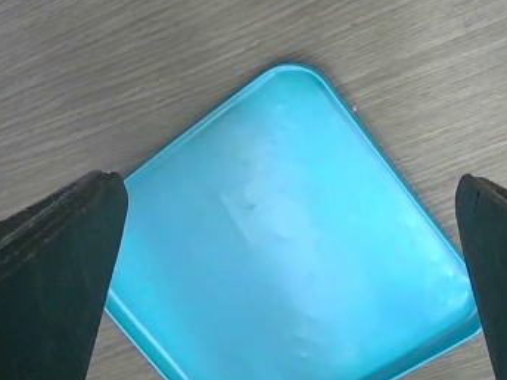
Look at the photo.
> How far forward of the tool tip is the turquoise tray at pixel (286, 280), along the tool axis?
5.7 centimeters
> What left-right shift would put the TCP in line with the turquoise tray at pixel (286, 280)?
Left 0.5 centimeters
